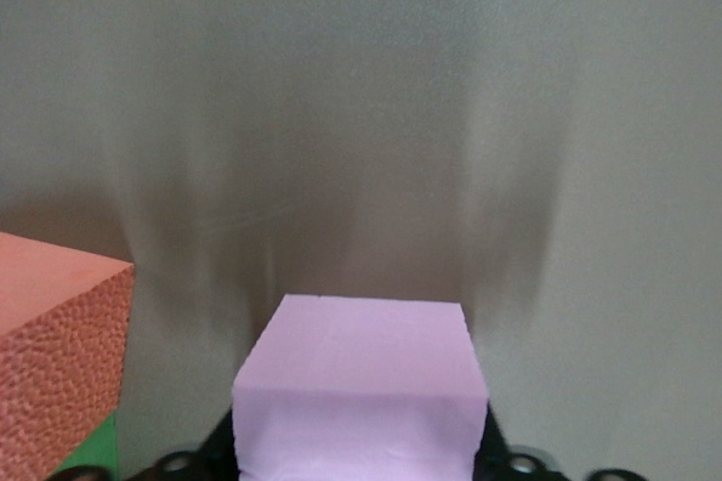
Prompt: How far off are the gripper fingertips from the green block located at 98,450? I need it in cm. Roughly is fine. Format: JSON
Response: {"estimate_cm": 10}

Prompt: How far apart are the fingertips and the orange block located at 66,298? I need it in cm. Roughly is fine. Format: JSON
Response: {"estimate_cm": 10}

